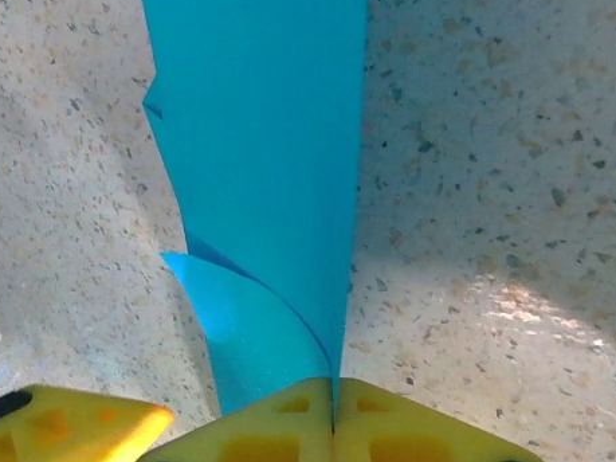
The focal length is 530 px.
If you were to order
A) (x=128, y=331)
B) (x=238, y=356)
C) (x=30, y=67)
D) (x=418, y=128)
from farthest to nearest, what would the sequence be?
(x=128, y=331)
(x=30, y=67)
(x=238, y=356)
(x=418, y=128)

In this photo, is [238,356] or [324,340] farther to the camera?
[238,356]

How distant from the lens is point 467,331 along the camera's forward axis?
0.113 m

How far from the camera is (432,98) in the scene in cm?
9.7

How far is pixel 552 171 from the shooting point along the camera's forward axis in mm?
89

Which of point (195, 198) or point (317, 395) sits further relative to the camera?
point (195, 198)

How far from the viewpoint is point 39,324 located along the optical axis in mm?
281

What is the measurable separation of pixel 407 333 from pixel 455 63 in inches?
2.46

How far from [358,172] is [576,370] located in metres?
0.059

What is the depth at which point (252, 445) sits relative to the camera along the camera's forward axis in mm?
74

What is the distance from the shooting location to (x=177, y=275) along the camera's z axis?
171 millimetres

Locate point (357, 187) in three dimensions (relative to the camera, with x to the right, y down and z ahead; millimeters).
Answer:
(11, -10, 116)

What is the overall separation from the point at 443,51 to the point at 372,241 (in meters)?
0.045

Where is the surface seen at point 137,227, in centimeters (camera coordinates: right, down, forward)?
(-5.8, -0.1, 18.1)

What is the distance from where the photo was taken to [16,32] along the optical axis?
7.25 inches

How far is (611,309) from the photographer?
91mm

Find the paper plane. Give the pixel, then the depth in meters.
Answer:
(258, 85), 0.120 meters

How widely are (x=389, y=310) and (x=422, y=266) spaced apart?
0.016 metres
